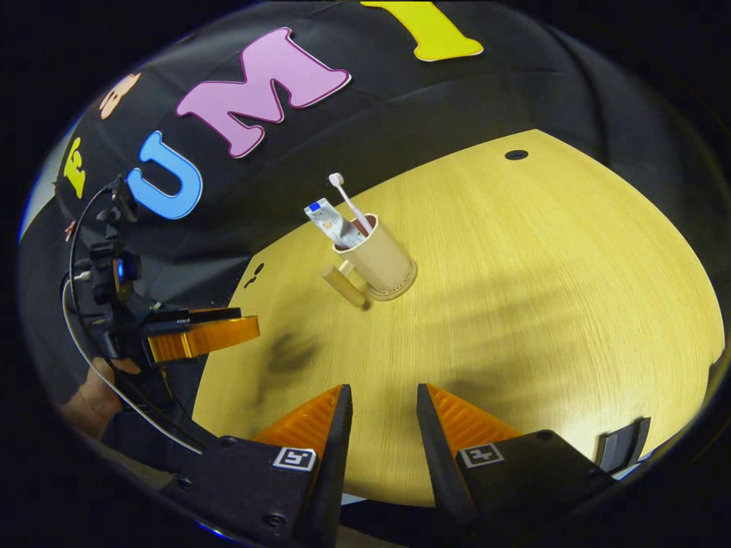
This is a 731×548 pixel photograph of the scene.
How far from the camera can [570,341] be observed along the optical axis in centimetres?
16.2

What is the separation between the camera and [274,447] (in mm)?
69

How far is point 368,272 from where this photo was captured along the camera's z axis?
1.090 feet

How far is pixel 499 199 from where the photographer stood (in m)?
0.344

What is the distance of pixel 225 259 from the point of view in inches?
33.66

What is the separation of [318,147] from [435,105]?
296mm

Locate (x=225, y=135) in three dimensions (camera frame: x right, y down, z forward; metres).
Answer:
(-0.345, -0.386, 0.430)

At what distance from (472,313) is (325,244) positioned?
16.75 inches

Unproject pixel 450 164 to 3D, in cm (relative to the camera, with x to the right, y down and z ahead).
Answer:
(19.9, -29.8, 50.2)

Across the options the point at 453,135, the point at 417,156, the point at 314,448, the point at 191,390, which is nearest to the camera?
the point at 314,448

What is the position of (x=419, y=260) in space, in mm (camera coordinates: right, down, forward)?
(83, -23, 367)

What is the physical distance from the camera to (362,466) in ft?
0.640

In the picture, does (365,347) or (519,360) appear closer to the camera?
(519,360)

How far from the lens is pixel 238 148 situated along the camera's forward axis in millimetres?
471

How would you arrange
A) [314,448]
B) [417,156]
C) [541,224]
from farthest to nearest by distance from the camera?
[417,156]
[541,224]
[314,448]

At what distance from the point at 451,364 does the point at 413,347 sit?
57 millimetres

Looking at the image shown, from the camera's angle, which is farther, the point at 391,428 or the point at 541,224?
the point at 541,224

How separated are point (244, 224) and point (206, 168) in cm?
25.7

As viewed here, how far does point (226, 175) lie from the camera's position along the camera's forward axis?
53.8 cm

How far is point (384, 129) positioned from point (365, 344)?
510 millimetres

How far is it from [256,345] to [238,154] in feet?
1.750

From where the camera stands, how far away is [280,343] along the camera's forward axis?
44.4 cm

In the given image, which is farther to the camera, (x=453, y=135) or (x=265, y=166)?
(x=265, y=166)
